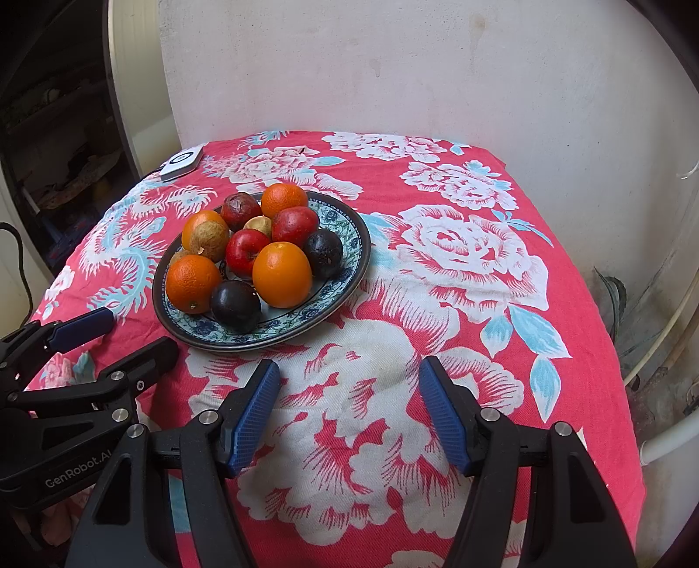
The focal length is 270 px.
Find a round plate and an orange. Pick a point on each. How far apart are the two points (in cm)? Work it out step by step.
Round plate: at (202, 332), depth ~ 13.1 cm
Orange: at (282, 278), depth ~ 12.7 cm
Gap in the image plane ~ 5.6 cm
Depth gap = 13.1 - 12.7 = 0.4 cm
Distance = sqrt(gap in the image plane**2 + depth gap**2) = sqrt(5.6**2 + 0.4**2) = 5.6 cm
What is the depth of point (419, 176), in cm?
26.5
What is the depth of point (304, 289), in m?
0.134
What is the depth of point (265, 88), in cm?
31.8
